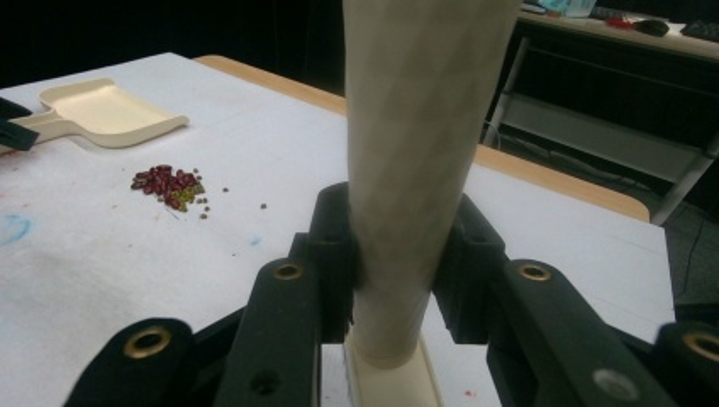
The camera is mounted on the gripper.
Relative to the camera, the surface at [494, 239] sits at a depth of 3 inches.
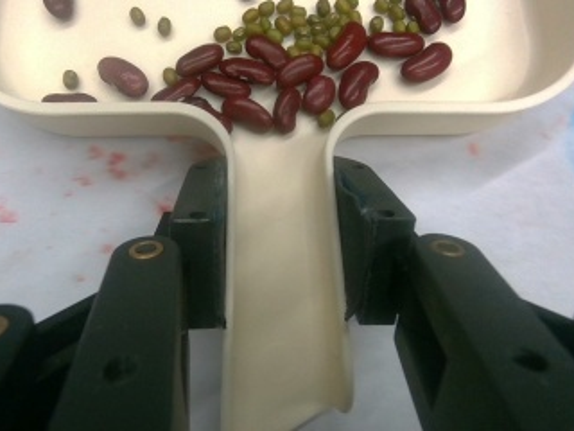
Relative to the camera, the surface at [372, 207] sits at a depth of 3 inches.
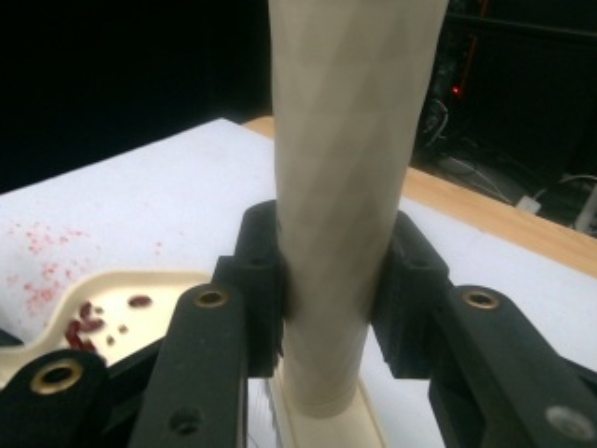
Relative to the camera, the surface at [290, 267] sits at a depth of 3 inches.
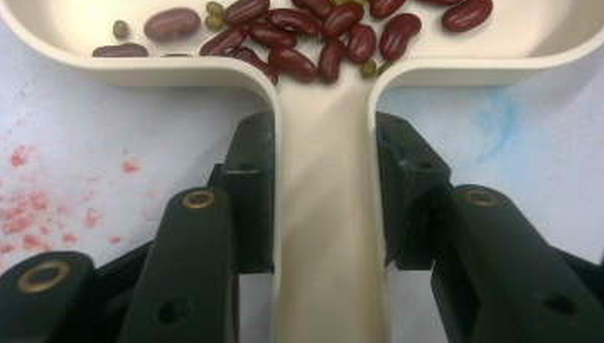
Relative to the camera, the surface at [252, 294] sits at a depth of 4 inches.
